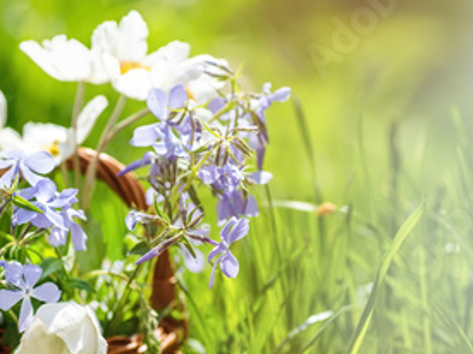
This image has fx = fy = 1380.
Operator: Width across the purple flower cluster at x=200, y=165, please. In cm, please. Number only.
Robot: 6.0
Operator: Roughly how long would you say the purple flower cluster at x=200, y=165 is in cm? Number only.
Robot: 8.6
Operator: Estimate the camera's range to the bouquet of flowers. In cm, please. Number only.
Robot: 56.4
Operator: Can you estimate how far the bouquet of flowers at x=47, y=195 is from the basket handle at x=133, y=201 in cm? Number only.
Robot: 7.6
